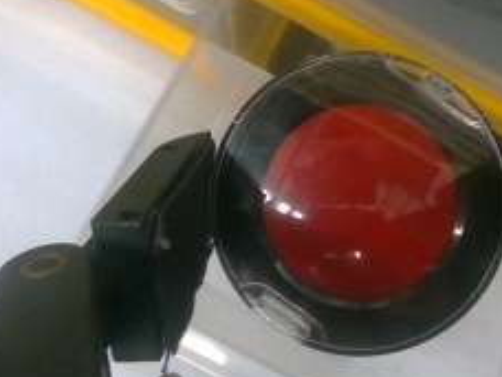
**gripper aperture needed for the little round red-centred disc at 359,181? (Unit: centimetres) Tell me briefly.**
Approximately 3.5 cm.

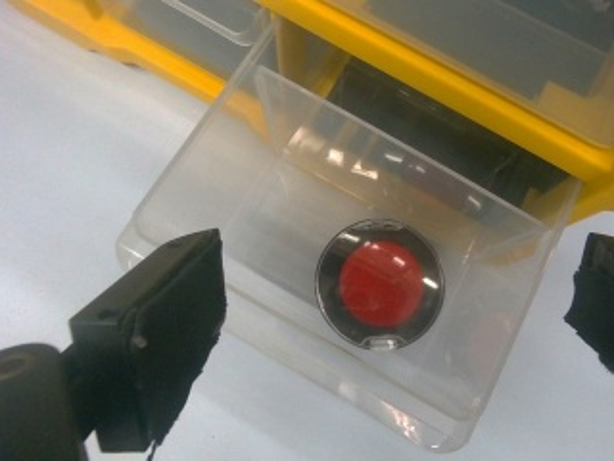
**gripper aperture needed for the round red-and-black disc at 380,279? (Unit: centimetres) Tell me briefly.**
Approximately 5.9 cm.

